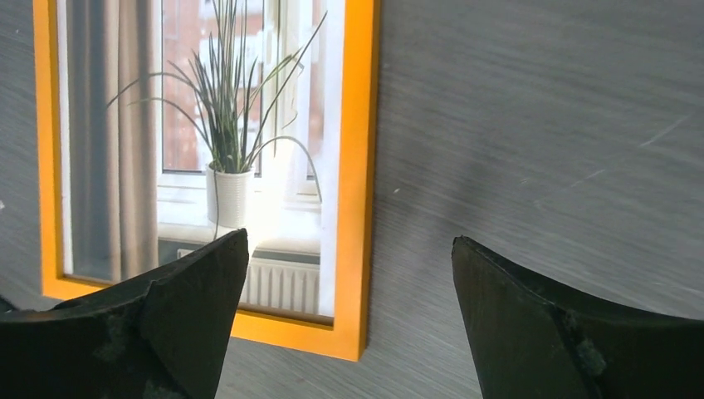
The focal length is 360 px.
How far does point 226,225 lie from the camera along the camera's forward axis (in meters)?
0.31

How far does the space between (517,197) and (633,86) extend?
9.4 cm

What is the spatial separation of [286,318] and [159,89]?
22.9 centimetres

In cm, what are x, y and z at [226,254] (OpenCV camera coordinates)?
(-4.5, 1.9, 12.7)

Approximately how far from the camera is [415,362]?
0.27 metres

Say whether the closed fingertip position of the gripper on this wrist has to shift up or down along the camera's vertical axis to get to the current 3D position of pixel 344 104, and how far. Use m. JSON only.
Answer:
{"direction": "up", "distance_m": 0.087}

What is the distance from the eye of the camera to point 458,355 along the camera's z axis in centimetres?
25.8

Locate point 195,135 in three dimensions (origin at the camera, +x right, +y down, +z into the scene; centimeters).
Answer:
(-13.6, -5.6, 30.7)

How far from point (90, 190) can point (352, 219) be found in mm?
279

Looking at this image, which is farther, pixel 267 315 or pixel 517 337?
pixel 267 315

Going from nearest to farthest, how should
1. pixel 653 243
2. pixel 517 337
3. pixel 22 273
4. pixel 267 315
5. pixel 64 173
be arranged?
pixel 517 337 → pixel 653 243 → pixel 267 315 → pixel 64 173 → pixel 22 273

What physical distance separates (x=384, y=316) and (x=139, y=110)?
0.28 meters

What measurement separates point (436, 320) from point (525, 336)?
0.19m

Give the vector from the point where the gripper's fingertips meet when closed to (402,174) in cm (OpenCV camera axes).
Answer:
(3.8, -3.6, 11.2)

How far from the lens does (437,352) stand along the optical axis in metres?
0.26

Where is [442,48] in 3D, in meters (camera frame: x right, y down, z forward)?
(0.061, -0.106, 0.248)

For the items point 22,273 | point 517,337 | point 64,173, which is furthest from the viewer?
point 22,273

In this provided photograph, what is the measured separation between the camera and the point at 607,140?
0.22 meters

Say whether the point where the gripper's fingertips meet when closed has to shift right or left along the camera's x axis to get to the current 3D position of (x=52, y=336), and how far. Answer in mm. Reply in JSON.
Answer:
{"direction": "left", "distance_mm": 43}

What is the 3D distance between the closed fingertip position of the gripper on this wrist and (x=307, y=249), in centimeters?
14.1

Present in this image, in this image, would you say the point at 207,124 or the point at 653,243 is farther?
the point at 207,124

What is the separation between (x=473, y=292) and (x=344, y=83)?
7.35 inches

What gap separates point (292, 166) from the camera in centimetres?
28.2

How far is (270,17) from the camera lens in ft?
0.91

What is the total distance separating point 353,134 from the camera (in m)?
0.26

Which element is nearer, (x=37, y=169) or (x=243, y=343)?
(x=243, y=343)

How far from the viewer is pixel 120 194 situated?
0.34 metres
